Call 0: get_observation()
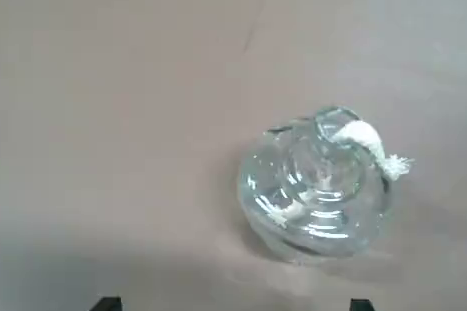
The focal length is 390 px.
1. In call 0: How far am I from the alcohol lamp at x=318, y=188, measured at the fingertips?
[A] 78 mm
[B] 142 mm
A
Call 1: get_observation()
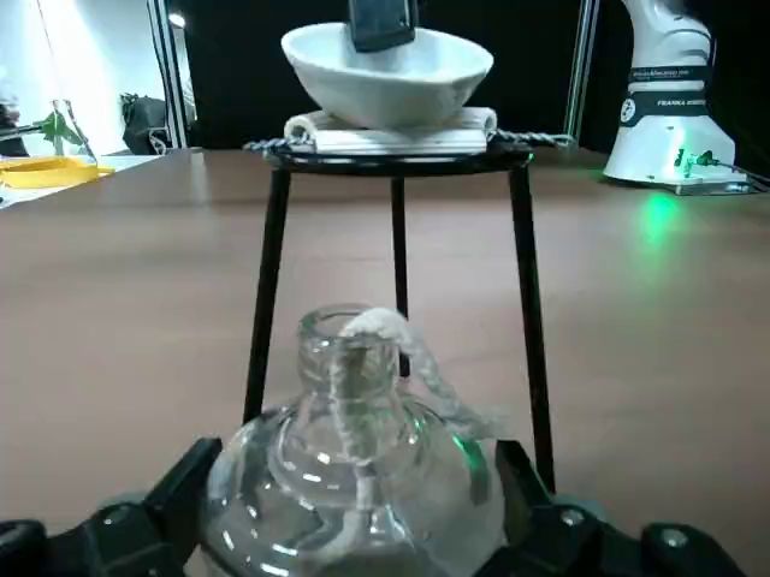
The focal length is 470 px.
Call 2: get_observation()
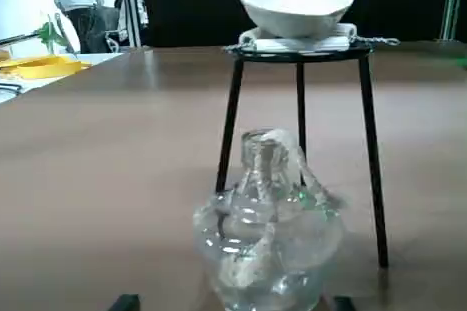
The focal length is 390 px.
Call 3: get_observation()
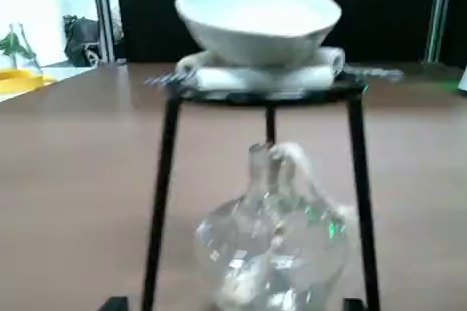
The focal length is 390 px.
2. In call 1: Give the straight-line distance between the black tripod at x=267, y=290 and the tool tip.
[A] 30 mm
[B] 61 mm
B
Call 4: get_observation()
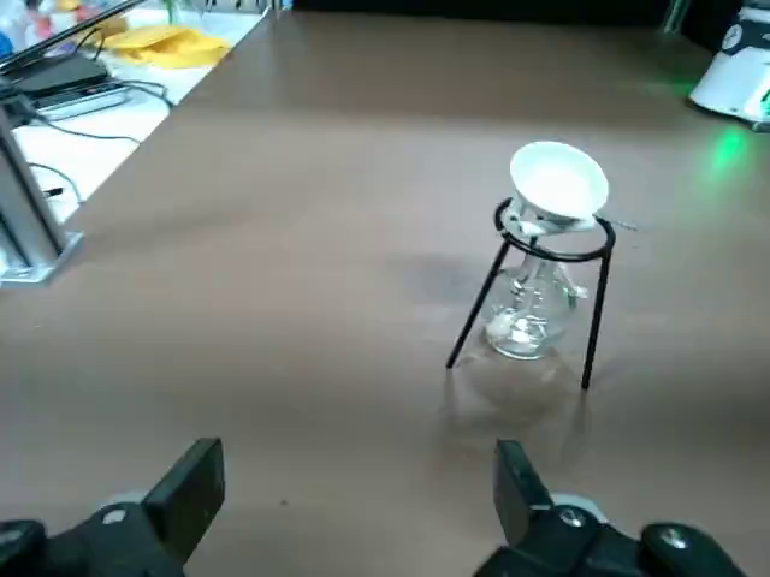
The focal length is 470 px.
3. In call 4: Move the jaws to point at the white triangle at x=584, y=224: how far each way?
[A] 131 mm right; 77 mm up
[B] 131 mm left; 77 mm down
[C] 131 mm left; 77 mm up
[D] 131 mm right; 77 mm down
A
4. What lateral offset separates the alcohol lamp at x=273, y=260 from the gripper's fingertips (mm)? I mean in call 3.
15 mm right
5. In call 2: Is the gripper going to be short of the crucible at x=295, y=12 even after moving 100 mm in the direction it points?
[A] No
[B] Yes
A
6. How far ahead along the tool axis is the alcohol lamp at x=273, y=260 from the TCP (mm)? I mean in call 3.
20 mm
